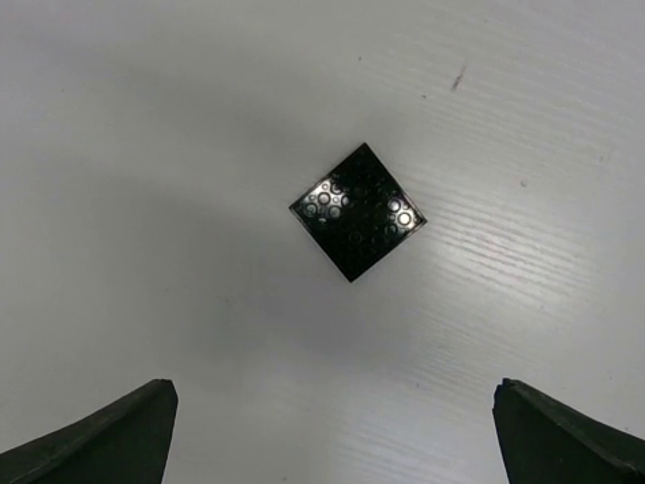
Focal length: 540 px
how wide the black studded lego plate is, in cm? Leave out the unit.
4.8

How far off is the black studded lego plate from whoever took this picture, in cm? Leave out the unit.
25.9

